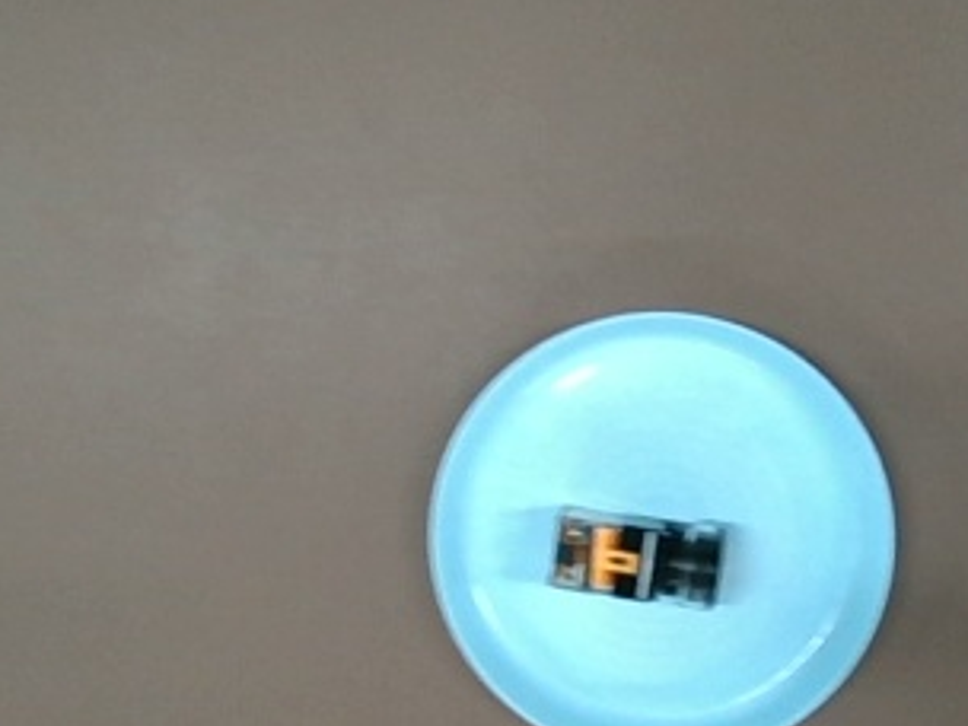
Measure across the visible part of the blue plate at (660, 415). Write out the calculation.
Actual size ≈ 18.7 cm
Edge pixels: (431, 538), (893, 538)
Size in the image = 893 − 431 = 462 px
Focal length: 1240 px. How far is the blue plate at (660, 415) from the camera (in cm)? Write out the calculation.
Distance = focal length × actual size ÷ size in the image = 1240 × 18.7 ÷ 462 = 50.2 cm
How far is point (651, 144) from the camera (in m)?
0.495
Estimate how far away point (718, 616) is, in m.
0.515
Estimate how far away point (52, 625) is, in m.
0.565
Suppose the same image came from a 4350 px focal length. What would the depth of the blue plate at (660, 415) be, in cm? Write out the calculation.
Distance = focal length × actual size ÷ size in the image = 4350 × 18.7 ÷ 462 = 176.1 cm
